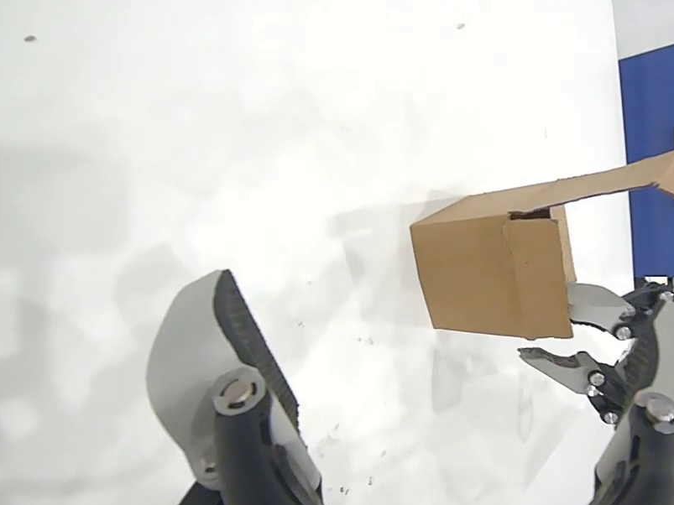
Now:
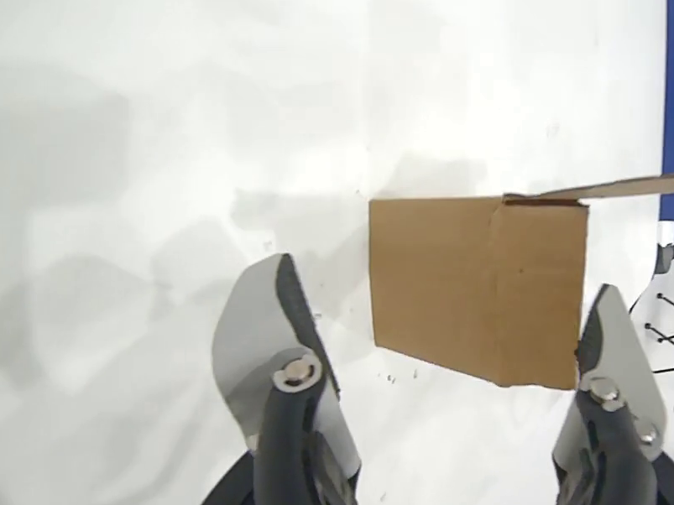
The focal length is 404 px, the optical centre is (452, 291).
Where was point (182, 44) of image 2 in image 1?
[124, 236]
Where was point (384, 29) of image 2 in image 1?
[320, 178]
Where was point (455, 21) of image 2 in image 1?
[392, 153]
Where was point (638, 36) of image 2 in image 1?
[591, 117]
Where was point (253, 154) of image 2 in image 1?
hidden
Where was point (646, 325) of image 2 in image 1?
hidden
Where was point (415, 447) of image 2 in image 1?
out of view
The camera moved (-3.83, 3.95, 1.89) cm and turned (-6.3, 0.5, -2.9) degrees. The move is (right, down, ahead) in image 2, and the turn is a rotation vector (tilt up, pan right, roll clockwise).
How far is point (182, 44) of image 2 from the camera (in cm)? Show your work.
Same point in image 1: (124, 236)
Lens distortion: too large to triangulate
Depth ≈ 13.2 cm
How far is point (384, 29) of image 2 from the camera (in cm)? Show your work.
Same point in image 1: (320, 178)
Lens distortion: too large to triangulate
Depth ≈ 19.8 cm
